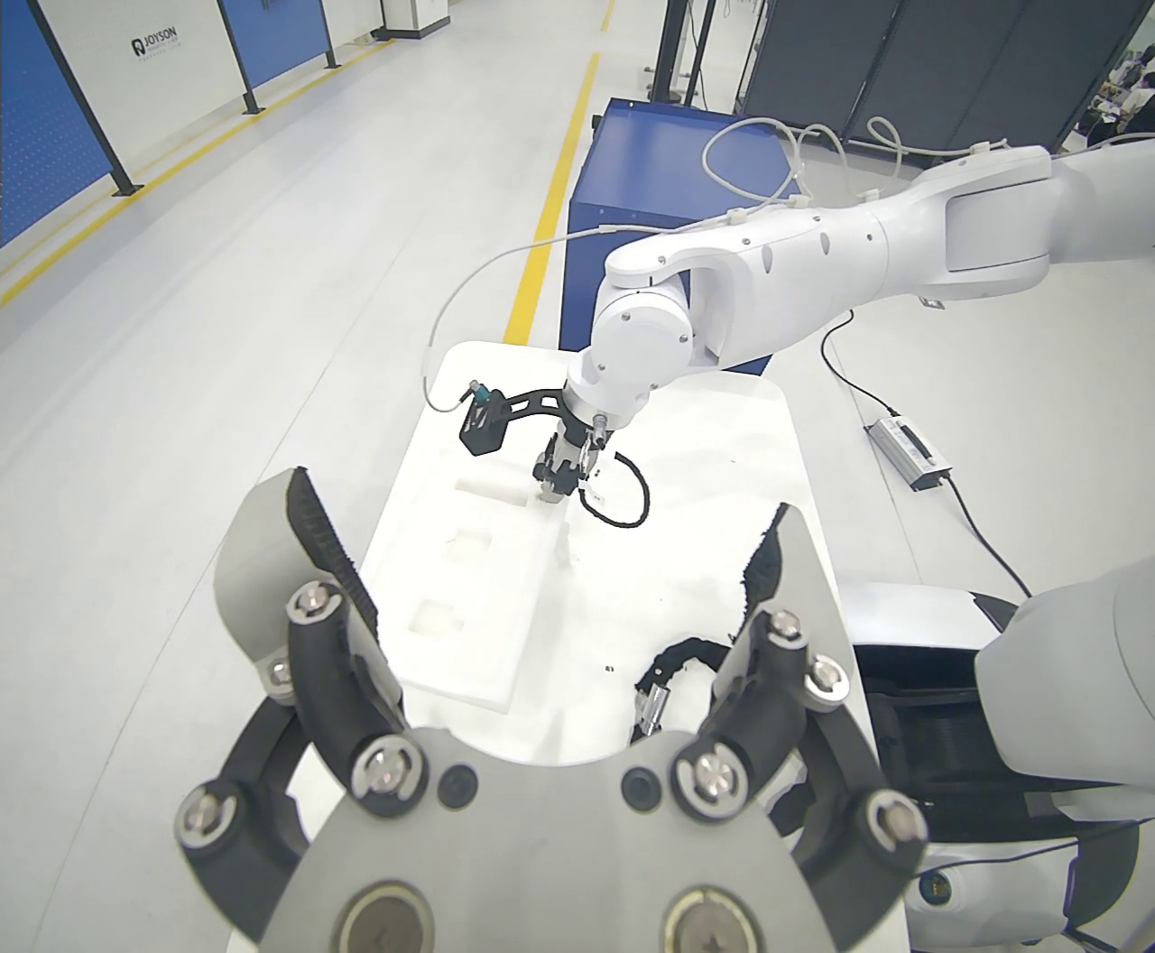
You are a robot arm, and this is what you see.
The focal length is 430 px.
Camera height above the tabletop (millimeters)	492
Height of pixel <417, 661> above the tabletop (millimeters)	35
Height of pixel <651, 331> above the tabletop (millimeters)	315
